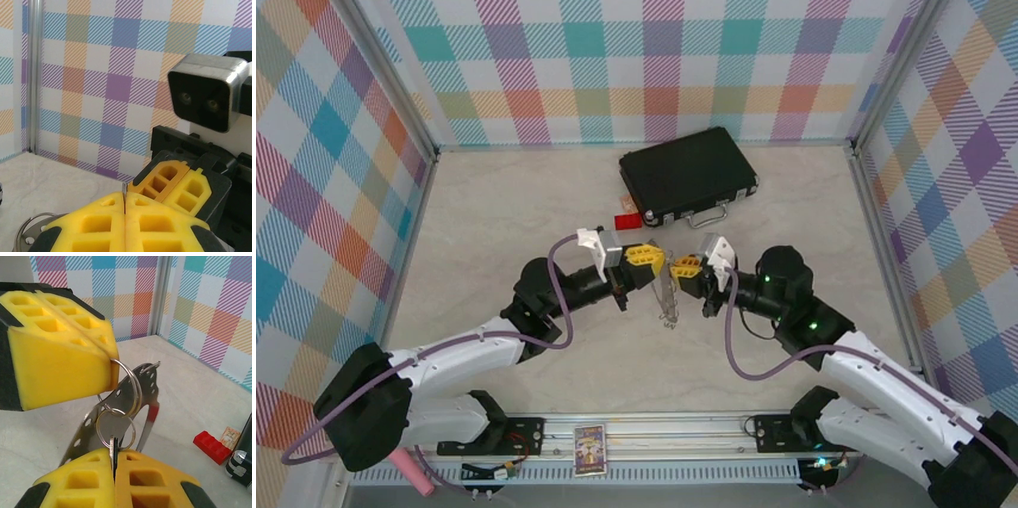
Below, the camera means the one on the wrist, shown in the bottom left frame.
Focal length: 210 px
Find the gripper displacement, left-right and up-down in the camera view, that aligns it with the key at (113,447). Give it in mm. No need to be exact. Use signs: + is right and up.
(-1, 9)

